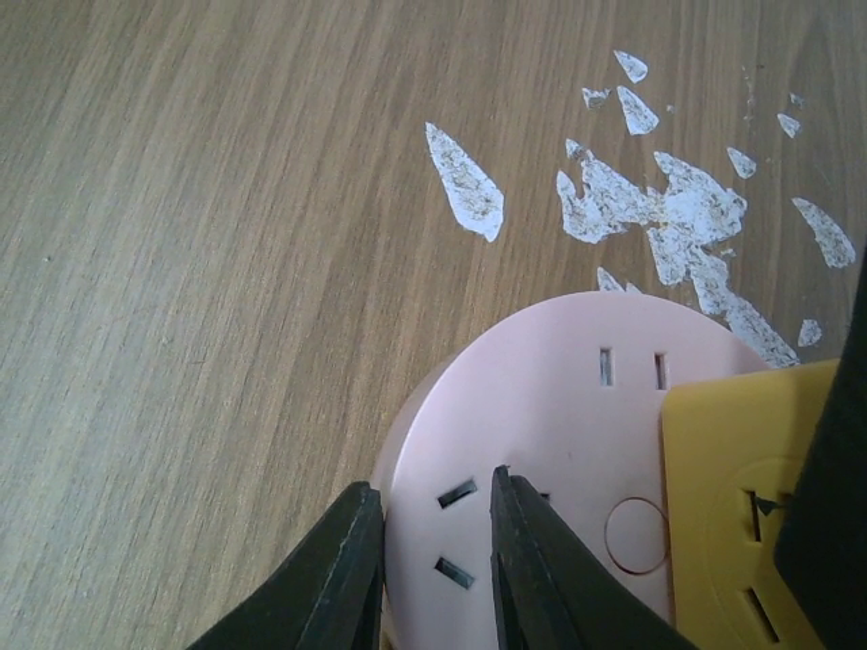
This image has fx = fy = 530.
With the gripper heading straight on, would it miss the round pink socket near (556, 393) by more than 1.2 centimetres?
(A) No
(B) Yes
(B) Yes
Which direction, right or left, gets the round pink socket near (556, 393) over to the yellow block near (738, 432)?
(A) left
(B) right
(B) right
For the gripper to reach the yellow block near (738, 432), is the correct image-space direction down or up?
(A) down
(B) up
(B) up
